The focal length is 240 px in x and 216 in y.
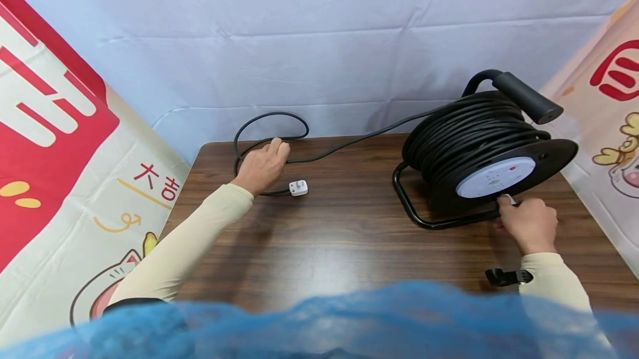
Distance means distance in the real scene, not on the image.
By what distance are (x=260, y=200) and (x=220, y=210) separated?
0.789ft

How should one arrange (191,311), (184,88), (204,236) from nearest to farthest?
(204,236) → (191,311) → (184,88)

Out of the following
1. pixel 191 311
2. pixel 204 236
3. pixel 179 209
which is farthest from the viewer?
pixel 179 209

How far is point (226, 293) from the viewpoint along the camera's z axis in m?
0.509

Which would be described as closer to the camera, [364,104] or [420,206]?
[420,206]

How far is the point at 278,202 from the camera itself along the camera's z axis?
64.0cm

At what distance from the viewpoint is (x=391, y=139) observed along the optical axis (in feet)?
2.377

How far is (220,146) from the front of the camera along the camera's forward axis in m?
0.850

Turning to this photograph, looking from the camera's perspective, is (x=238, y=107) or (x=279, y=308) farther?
(x=238, y=107)

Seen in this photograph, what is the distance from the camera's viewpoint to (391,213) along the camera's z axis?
57.6 centimetres

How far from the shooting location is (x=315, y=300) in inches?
18.87

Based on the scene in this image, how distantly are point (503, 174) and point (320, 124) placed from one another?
1.466ft

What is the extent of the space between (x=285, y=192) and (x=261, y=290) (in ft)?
0.879

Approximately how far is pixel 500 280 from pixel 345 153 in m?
0.475

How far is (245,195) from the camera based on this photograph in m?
0.442

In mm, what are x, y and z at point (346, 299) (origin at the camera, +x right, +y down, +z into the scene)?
(65, 265, 472)

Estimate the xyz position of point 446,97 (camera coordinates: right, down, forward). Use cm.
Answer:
(33.2, -22.7, 59.8)

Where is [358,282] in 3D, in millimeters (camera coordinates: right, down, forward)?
(91, 235, 487)

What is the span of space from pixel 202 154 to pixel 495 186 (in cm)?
82.7

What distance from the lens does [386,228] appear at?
0.553 m

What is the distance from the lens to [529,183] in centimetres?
44.6

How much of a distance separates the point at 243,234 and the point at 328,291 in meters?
0.257
